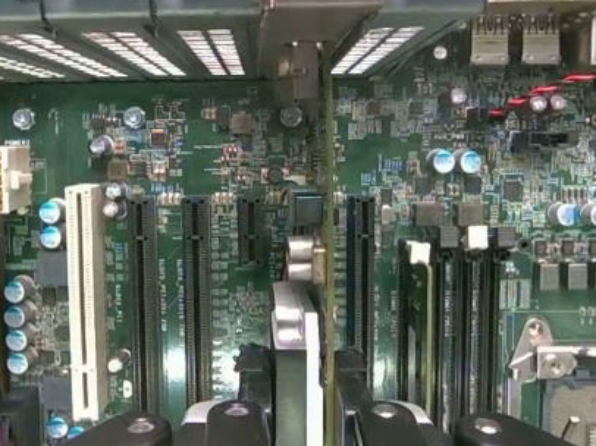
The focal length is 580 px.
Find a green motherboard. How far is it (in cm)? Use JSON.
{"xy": [198, 175], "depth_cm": 21.8}
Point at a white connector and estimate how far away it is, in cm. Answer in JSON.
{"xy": [15, 157], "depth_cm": 20.3}
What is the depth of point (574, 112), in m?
0.216
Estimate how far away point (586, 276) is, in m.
0.214
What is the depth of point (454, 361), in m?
0.220
